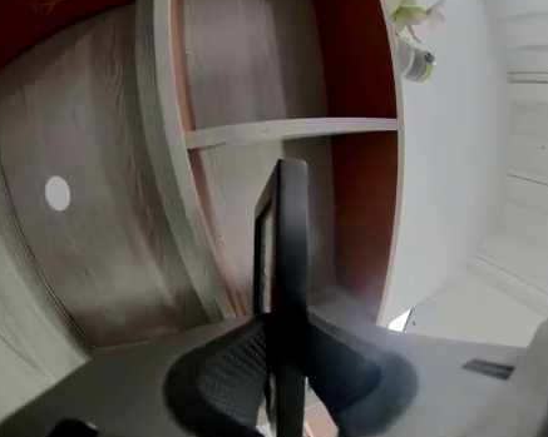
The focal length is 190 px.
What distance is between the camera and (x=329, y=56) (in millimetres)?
207

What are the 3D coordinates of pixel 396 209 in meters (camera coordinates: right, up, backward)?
(0.149, 0.011, -0.207)

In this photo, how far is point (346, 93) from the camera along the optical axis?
0.209 metres

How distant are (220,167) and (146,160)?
0.095 metres

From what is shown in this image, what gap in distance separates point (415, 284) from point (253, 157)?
0.662m

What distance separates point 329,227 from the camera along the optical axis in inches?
13.33

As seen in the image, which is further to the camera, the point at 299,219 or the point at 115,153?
the point at 115,153

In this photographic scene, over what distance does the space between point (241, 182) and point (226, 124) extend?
0.261 feet

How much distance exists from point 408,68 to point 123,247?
0.513 meters

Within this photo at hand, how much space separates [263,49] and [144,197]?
246 millimetres

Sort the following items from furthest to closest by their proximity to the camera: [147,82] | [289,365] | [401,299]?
[401,299] → [147,82] → [289,365]

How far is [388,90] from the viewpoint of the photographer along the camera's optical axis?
15.9 cm

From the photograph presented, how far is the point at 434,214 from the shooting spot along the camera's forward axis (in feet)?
1.489

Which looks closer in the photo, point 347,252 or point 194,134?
point 194,134

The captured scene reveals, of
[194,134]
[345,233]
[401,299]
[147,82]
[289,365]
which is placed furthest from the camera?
[401,299]

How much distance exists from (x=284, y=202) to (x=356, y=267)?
269 millimetres

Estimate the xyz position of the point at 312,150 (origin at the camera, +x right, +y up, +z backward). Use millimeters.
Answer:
(60, 104, -279)

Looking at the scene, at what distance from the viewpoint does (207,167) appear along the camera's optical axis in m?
0.236

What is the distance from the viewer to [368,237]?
0.270 meters

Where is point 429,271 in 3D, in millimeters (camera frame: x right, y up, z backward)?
(553, -184, -549)

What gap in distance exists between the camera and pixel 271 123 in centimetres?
13.0

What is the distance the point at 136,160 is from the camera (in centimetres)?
20.0

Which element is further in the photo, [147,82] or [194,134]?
[147,82]
